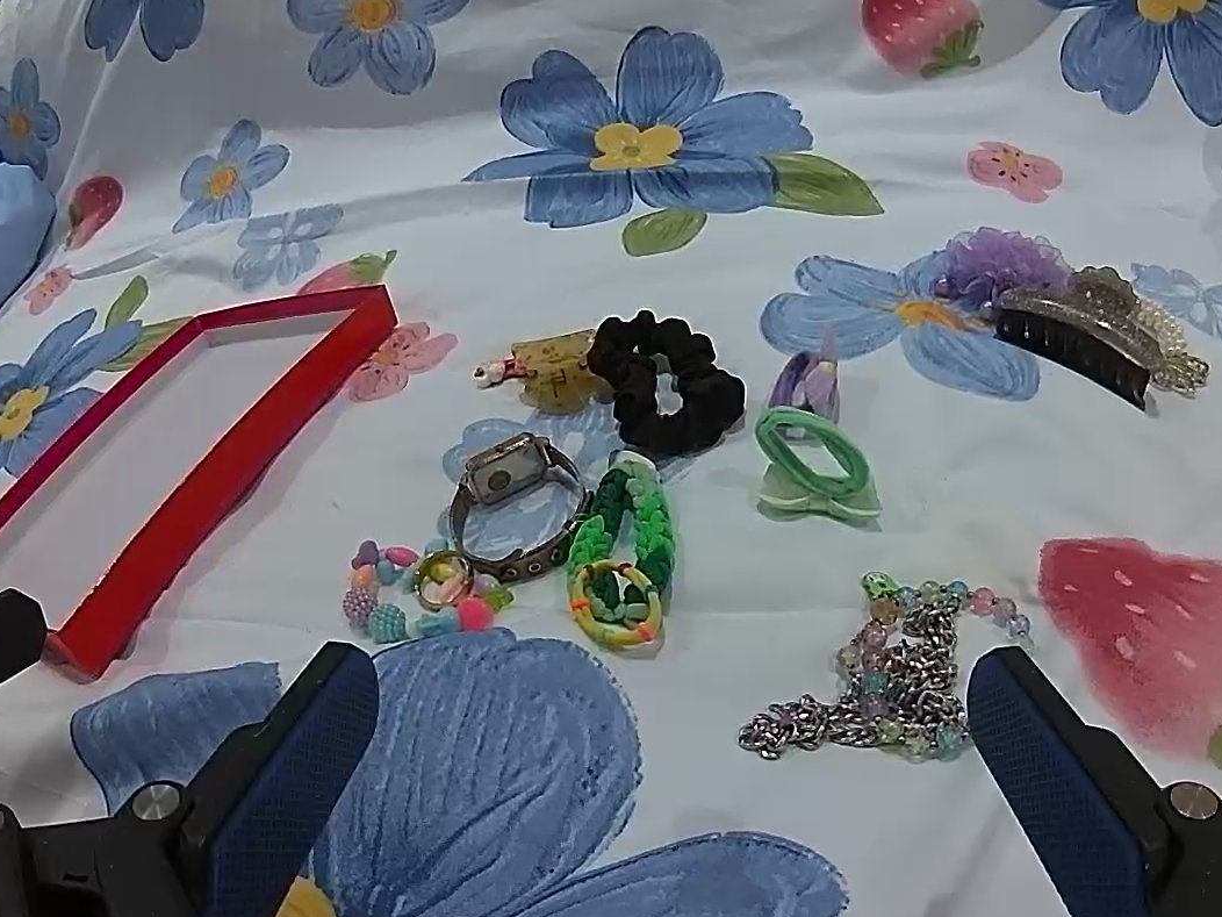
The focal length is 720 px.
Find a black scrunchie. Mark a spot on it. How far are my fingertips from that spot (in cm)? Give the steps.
Where the fingertips would meet: pixel (673, 639), depth ≈ 12.9 cm
Black scrunchie: pixel (624, 351), depth ≈ 33.3 cm
Forward = object depth − fingertip depth = 33.3 − 12.9 = 20.4 cm
Right of the fingertips ≈ -2.1 cm
Down from the fingertips ≈ -7.9 cm
Straight-line distance = √(forward² + right² + down²) = √(20.4² + (-2.1)² + (-7.9)²) = 22.0 cm
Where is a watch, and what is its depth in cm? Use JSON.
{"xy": [526, 460], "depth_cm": 29.6}
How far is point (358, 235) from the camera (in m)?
0.531
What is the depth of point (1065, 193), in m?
0.479
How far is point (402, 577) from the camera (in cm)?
25.5
